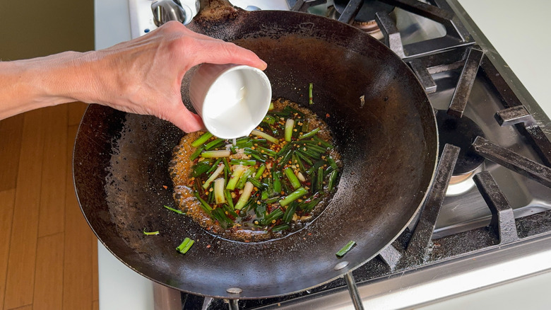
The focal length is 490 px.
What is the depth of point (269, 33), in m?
0.493
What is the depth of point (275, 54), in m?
0.511
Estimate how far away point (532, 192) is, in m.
0.451
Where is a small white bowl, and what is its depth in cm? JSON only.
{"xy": [230, 98], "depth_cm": 45.6}
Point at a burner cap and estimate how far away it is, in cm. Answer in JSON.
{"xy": [459, 139], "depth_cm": 46.6}
